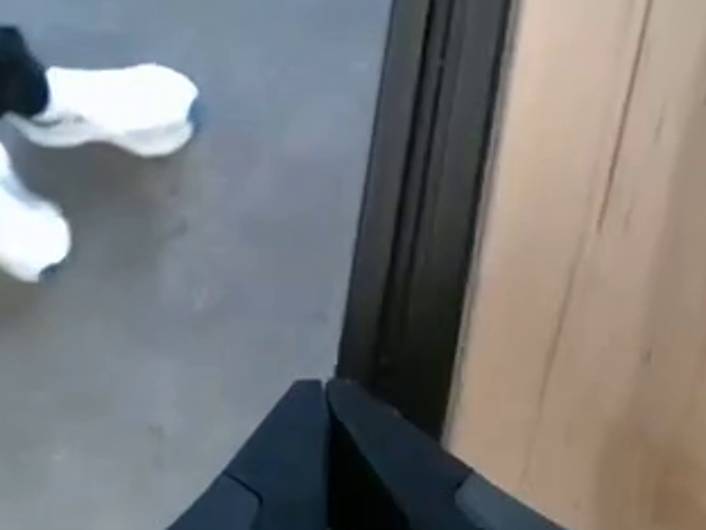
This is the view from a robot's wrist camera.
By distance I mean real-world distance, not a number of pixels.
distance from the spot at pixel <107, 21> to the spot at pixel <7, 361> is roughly twenty-three inches
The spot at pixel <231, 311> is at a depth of forty-two inches.
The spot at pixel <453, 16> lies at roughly five inches from the camera.
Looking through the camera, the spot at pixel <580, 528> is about five inches away.
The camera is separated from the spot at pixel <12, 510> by forty-five inches.
